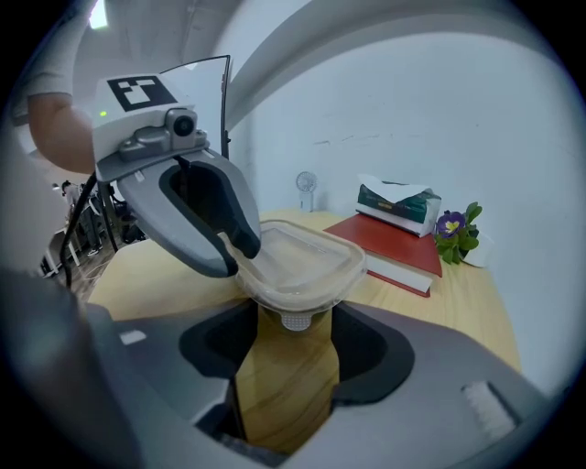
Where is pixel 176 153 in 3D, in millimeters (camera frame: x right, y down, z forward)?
(-95, -63, 82)

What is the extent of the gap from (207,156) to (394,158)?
0.404 m

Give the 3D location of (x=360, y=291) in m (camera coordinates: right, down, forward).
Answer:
(0.075, 0.068, 0.143)

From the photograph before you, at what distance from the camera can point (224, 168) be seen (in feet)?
0.346

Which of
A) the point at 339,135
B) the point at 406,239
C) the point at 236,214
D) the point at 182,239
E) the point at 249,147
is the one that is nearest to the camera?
the point at 182,239

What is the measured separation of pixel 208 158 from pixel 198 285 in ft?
0.469

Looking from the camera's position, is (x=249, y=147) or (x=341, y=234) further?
(x=249, y=147)

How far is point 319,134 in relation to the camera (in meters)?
0.434

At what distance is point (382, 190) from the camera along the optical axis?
0.761 feet

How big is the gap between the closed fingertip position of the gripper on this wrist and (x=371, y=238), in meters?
0.157

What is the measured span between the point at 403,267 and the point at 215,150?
0.936 meters

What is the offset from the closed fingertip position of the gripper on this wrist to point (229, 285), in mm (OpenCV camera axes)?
(-70, 10, 43)

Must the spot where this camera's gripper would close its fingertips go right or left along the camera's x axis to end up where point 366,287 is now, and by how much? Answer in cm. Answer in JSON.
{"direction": "right", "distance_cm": 9.4}

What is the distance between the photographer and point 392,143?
27.9cm

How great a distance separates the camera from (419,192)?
17.8 cm

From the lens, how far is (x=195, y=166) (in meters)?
0.091

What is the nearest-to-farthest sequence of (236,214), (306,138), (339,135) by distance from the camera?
(236,214)
(339,135)
(306,138)

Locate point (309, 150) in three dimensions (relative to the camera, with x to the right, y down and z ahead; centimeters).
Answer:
(5.9, -31.3, 48.4)

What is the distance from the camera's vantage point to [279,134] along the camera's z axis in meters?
0.579

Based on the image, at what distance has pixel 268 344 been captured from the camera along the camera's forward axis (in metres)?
0.089

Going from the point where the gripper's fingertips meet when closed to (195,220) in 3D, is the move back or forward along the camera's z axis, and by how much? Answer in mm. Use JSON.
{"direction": "back", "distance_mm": 36}

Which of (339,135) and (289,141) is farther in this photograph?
(289,141)

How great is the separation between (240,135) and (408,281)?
1228mm

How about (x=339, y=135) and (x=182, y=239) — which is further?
(x=339, y=135)

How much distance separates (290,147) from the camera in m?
0.554

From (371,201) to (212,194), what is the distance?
0.283 meters

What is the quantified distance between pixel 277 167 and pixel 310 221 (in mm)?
412
